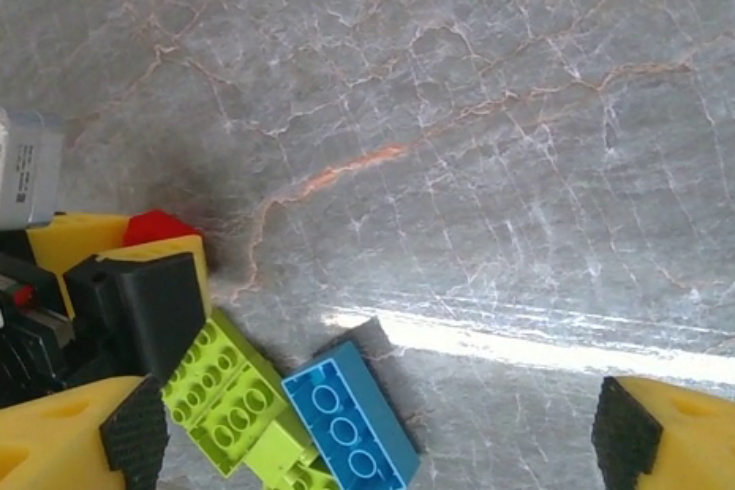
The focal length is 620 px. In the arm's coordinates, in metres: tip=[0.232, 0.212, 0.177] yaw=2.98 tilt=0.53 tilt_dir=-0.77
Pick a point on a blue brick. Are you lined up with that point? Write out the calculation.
Blue brick: pixel (372, 457)
Where the gripper would land: (560, 203)
Gap right in the picture ≈ -0.069 m
Gap up in the picture ≈ -0.114 m
Picture right, in the arm's axes = (cos(yaw), sin(yaw)) = (cos(2.98), sin(2.98)) = (-0.987, 0.161)
Picture up, in the arm's axes = (-sin(yaw), cos(yaw)) = (-0.161, -0.987)
Move = gap right · picture right + gap up · picture up = -0.069 · (-0.987, 0.161) + (-0.114) · (-0.161, -0.987) = (0.086, 0.101) m
New position = tip + move = (0.232, 0.212) + (0.086, 0.101) = (0.318, 0.313) m
Length of the move = √(0.086² + 0.101²) = 0.133 m
Lined up (within 0.02 m)? 0.133 ≥ 0.02, so no
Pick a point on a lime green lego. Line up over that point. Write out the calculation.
Lime green lego: pixel (223, 394)
Where the gripper would land: (560, 203)
Gap right in the picture ≈ -0.156 m
Gap up in the picture ≈ -0.110 m
Picture right, in the arm's axes = (cos(yaw), sin(yaw)) = (cos(2.98), sin(2.98)) = (-0.987, 0.161)
Picture up, in the arm's axes = (-sin(yaw), cos(yaw)) = (-0.161, -0.987)
Move = gap right · picture right + gap up · picture up = -0.156 · (-0.987, 0.161) + (-0.110) · (-0.161, -0.987) = (0.172, 0.083) m
New position = tip + move = (0.232, 0.212) + (0.172, 0.083) = (0.404, 0.295) m
Length of the move = √(0.172² + 0.083²) = 0.191 m
Lined up already (within 0.02 m)? 0.191 ≥ 0.02, so no
